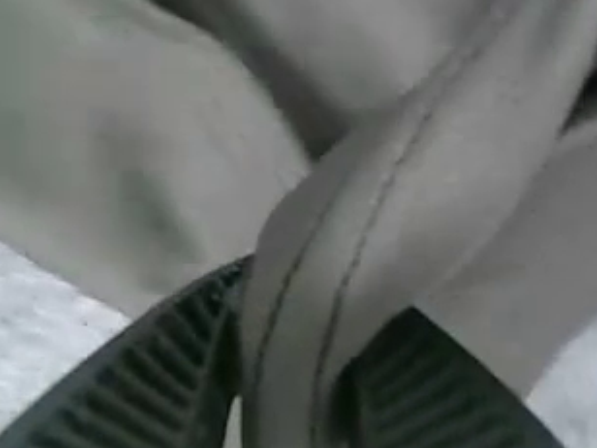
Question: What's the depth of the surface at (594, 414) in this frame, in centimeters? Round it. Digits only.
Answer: 24

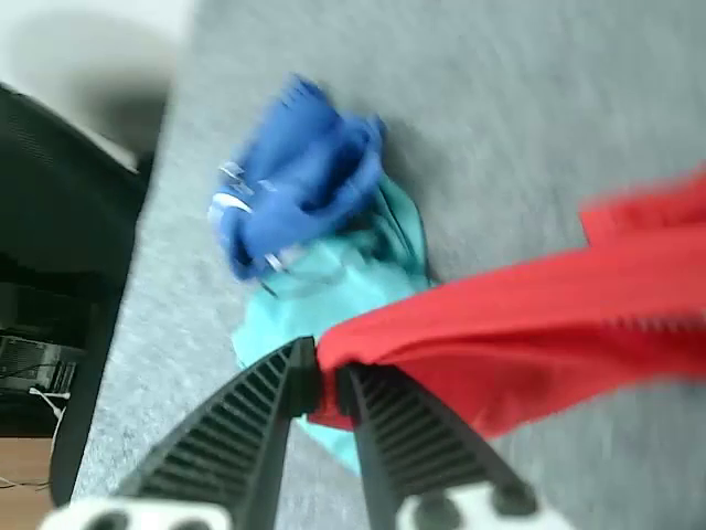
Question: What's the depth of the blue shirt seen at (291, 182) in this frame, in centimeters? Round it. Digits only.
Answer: 28

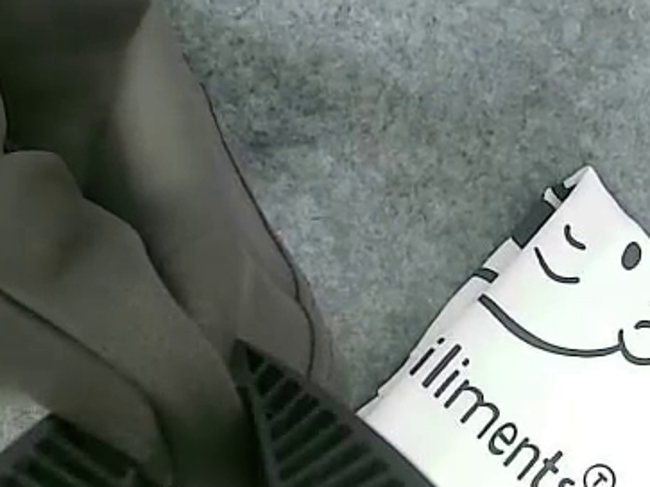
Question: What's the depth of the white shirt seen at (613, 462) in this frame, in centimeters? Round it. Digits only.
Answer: 32

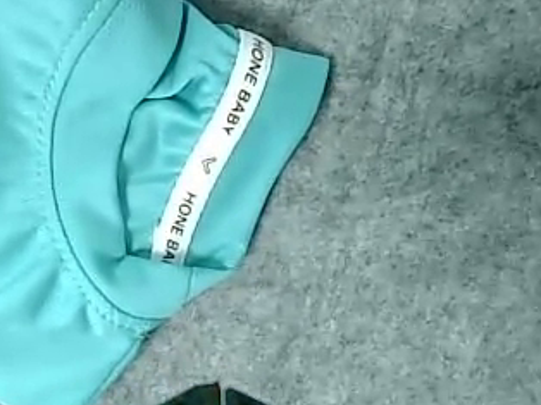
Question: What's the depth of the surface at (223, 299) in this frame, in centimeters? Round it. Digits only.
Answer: 24

